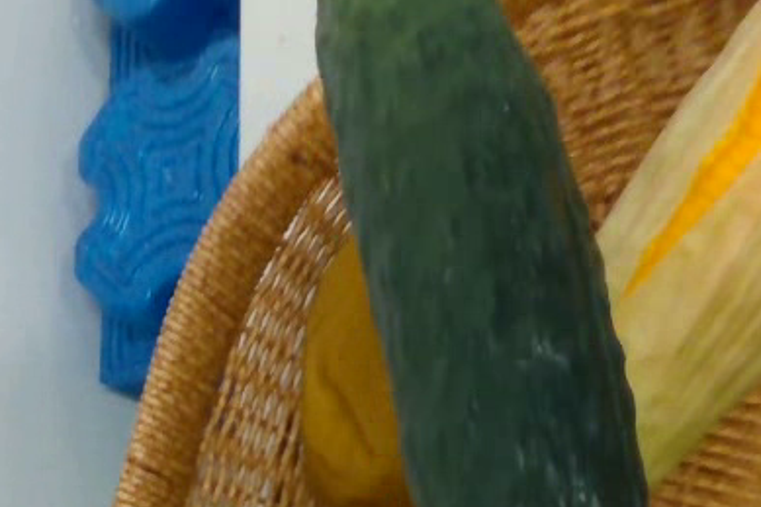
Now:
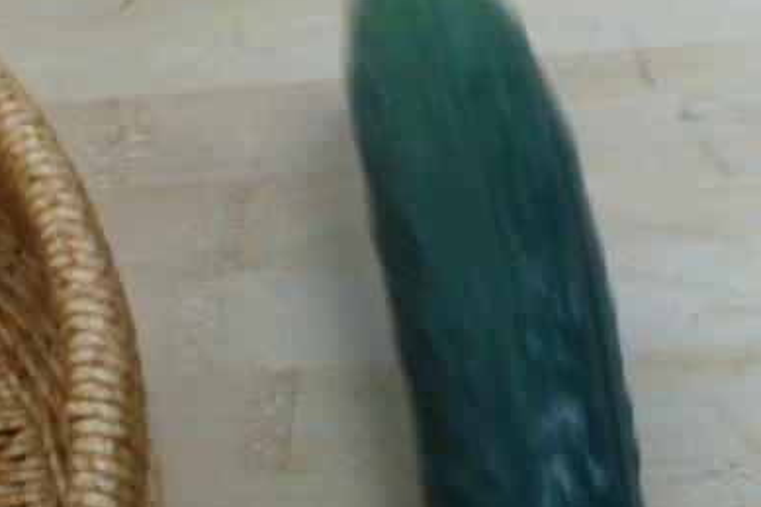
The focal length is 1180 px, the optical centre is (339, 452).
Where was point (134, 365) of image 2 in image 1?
out of view
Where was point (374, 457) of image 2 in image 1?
out of view
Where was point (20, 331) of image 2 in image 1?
out of view
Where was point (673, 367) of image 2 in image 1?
out of view
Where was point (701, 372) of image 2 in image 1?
out of view
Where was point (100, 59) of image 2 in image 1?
out of view
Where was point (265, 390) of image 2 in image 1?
out of view
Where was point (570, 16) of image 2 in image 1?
out of view
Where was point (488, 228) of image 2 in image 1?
out of view
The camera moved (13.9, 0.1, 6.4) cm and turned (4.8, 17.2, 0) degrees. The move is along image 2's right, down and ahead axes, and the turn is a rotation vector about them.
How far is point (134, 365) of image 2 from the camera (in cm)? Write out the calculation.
Match in image 1: out of view, so can't triangulate
Depth by eye ≈ 19.1 cm
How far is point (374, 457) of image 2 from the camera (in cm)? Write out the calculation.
Match in image 1: out of view, so can't triangulate
Depth by eye ≈ 24.8 cm
